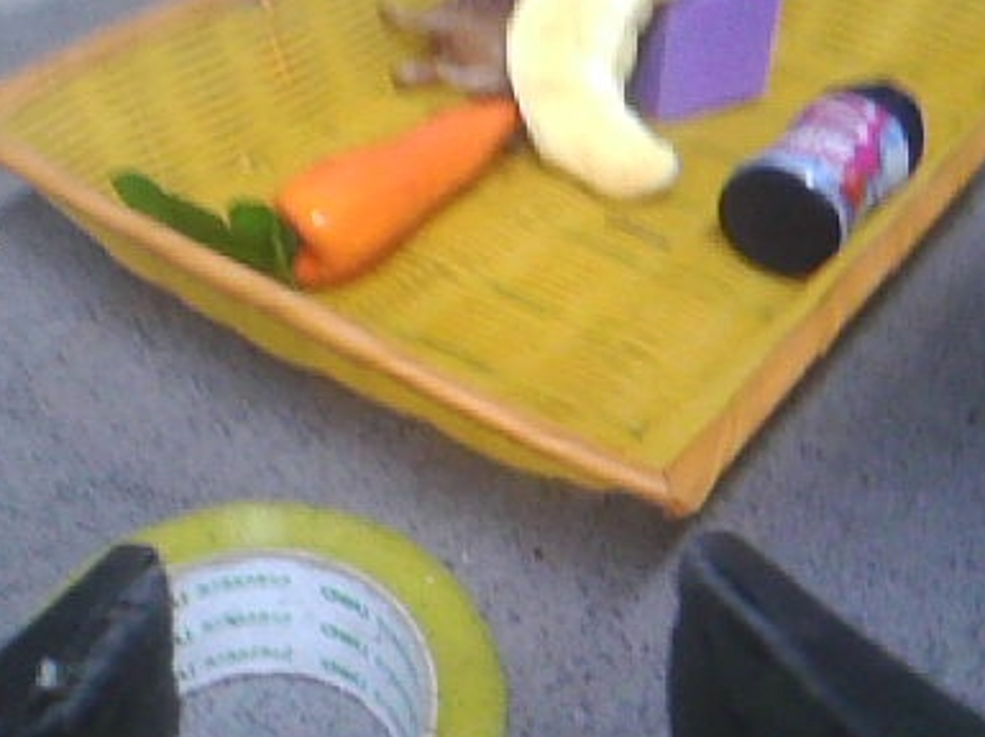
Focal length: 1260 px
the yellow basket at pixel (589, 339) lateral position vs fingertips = 0.06 metres to the right
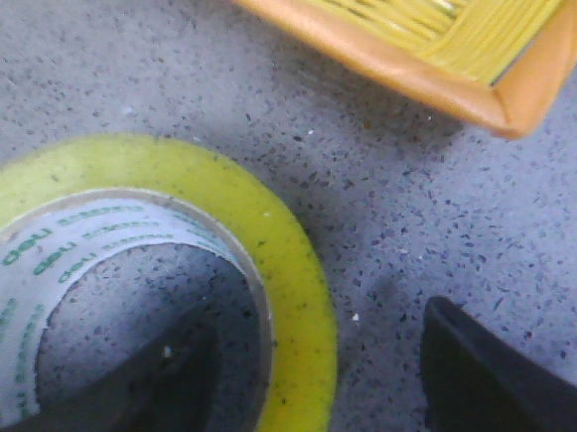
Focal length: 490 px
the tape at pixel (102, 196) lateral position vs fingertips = 0.05 metres to the left
